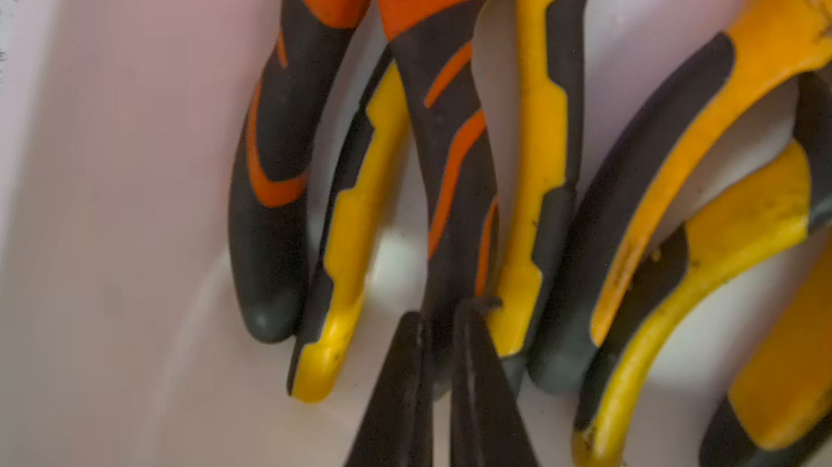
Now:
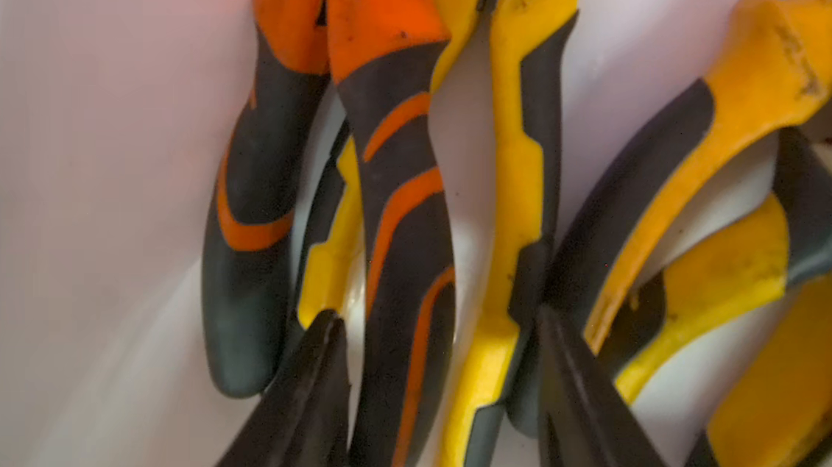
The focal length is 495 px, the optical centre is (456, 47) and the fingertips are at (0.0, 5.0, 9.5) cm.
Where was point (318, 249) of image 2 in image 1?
[346, 195]
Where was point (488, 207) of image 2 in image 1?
[513, 153]
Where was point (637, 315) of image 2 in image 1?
[660, 267]
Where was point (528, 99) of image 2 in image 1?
[553, 45]
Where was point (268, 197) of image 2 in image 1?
[296, 150]
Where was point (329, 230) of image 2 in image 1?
[357, 176]
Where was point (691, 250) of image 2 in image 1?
[714, 200]
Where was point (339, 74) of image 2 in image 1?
[396, 28]
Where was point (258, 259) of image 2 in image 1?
[286, 212]
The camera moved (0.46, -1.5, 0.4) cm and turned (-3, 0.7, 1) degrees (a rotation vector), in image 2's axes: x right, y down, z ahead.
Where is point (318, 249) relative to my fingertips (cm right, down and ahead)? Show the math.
Same point in image 1: (346, 195)
Lens distortion: small
With the camera's turn undone = (346, 195) rotated by (3, -0.7, -1) degrees = (344, 169)
Parallax in y = 169 − 249 = -80 px
Pixels from centre = 169 − 47 = 122 px
Depth = (focal length × move down − pixels from centre × move ahead) ÷ parallax = (495 × (-1.5) − 122 × 0.4) ÷ (-80) = (-742.5 − 48.8) ÷ (-80) = -791.3 ÷ (-80) = 9.9 cm
Right of the camera ≈ -2.7 cm
Down from the camera ≈ 3.8 cm
From the fingertips = (right, down, depth) − fingertips = (-2.7, 3.8, 9.9) − (0.0, 5.0, 9.5) = (-2.7, -1.2, 0.4) cm
Between the fingers? maybe
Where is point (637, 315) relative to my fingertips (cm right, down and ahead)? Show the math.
Same point in image 1: (660, 267)
Lens distortion: small
With the camera's turn undone = (660, 267) rotated by (3, -0.7, -1) degrees = (652, 232)
Parallax in y = 232 − 315 = -83 px
Pixels from centre = 232 − 47 = 185 px
Depth = (focal length × move down − pixels from centre × move ahead) ÷ parallax = (495 × (-1.5) − 185 × 0.4) ÷ (-83) = (-742.5 − 74) ÷ (-83) = -816.5 ÷ (-83) = 9.8 cm
Right of the camera ≈ 3.6 cm
Down from the camera ≈ 5.0 cm
From the fingertips = (right, down, depth) − fingertips = (3.6, 5.0, 9.8) − (0.0, 5.0, 9.5) = (3.6, 0.0, 0.3) cm
Between the fingers? maybe
